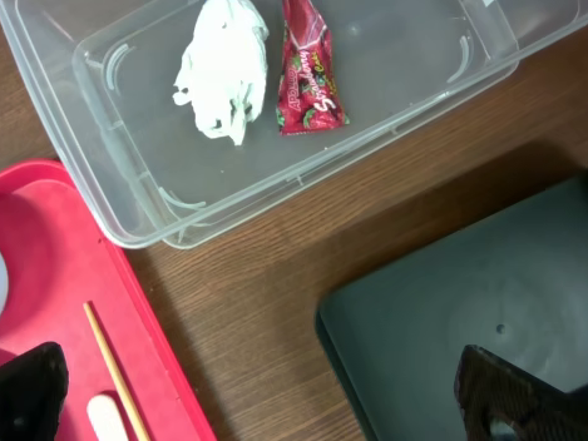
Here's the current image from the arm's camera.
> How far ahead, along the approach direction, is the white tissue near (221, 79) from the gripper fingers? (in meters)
0.242
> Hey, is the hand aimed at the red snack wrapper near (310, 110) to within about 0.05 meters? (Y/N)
Y
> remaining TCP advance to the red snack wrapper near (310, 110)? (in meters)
0.242
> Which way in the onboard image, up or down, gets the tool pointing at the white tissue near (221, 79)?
up
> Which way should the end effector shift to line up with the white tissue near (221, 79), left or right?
left
